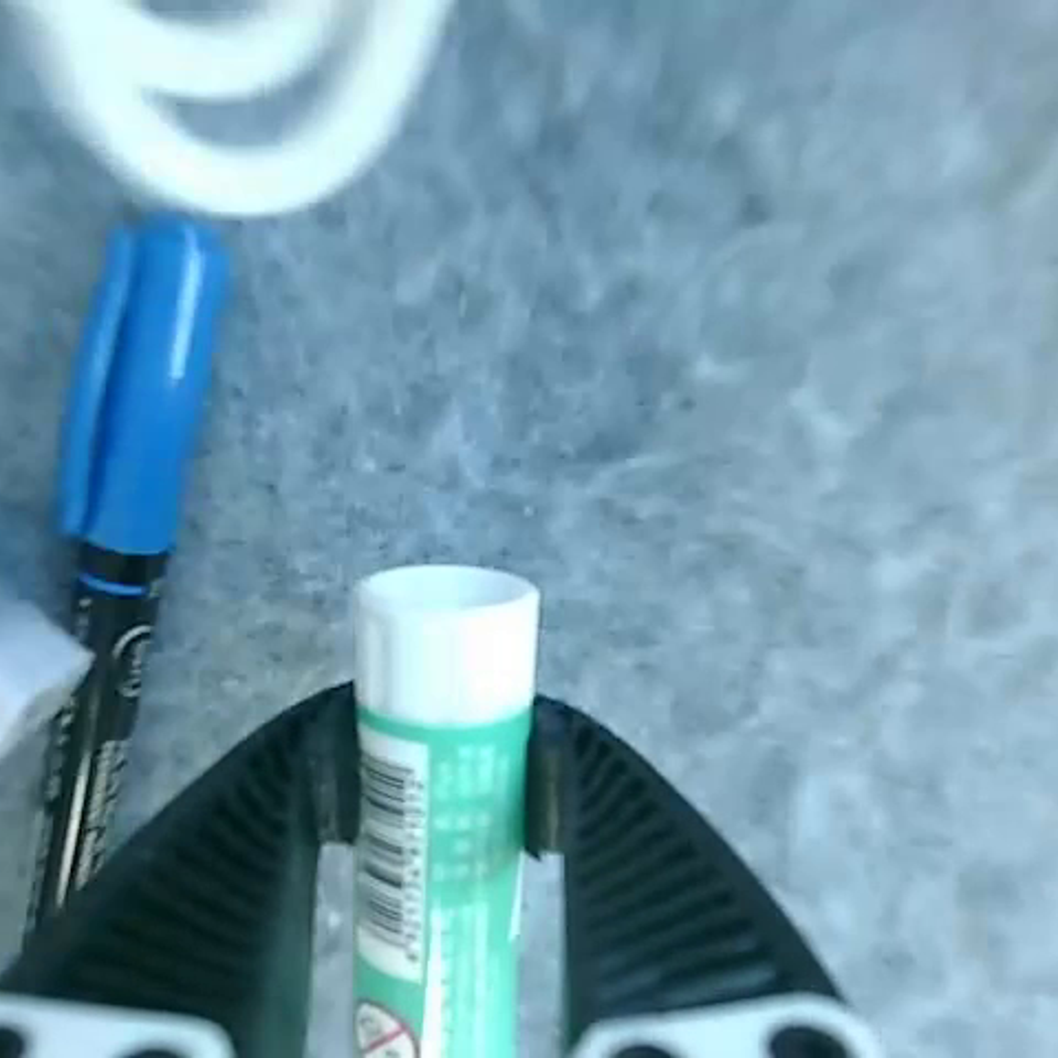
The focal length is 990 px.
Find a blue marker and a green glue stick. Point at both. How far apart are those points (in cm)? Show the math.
Blue marker: pixel (146, 342), depth ≈ 11.9 cm
Green glue stick: pixel (446, 633), depth ≈ 10.7 cm
Gap in the image plane ≈ 5.0 cm
Depth gap = 11.9 − 10.7 = 1.2 cm
Straight-line distance = √(gap in the image plane² + depth gap²) = √(5.0² + 1.2²) = 5.1 cm
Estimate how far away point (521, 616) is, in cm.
11.2
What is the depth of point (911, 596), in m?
0.143
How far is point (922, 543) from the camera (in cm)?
14.0
